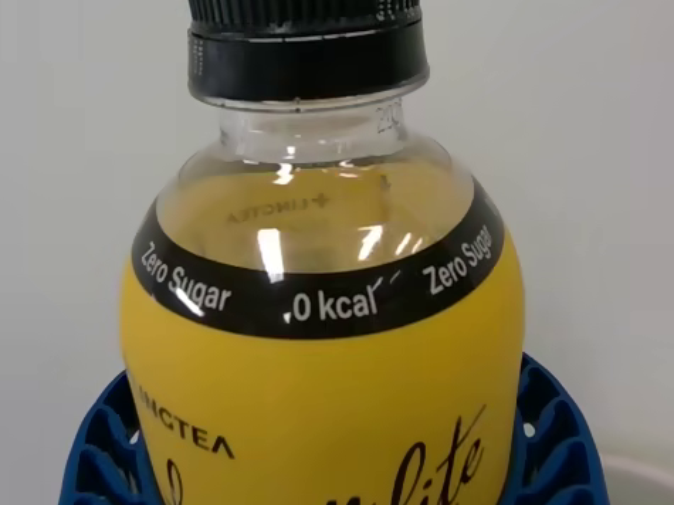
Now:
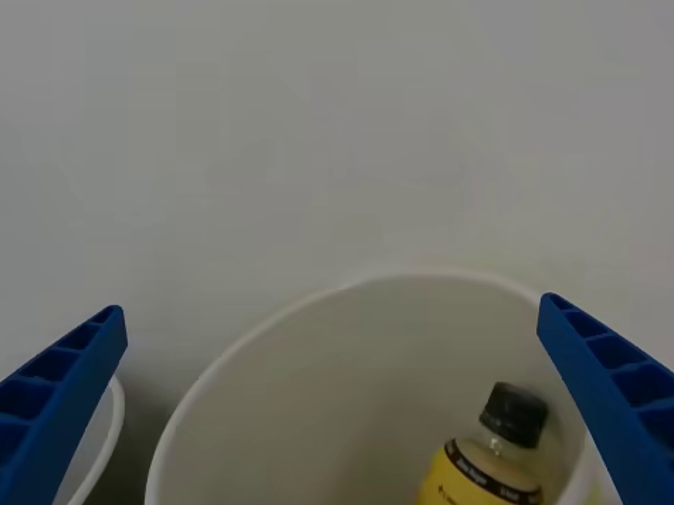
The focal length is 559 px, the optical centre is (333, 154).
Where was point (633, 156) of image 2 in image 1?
out of view
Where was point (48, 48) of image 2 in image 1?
[95, 223]
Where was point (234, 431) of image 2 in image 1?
out of view
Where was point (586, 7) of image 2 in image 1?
out of view
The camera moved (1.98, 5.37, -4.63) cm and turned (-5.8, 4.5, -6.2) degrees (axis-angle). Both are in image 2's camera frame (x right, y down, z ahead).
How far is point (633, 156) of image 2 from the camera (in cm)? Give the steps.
Match in image 1: out of view, so can't triangulate
Depth ≈ 31.3 cm
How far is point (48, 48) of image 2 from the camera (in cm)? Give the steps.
Match in image 1: (95, 223)
Lens distortion: small
Without the rotation = (95, 223) rotated by (5.8, -4.5, 6.2) degrees = (39, 138)
Shift in y = 138 - 48 = 90 px
Pixels from centre = 138 - 154 = -16 px
Depth = (focal length * move down - pixels from centre * move ahead) / shift = (559 * 5.37 - (-16) * (-4.63)) / 90 = (3001.83 - 74.08) / 90 = 2927.75 / 90 = 32.5 cm
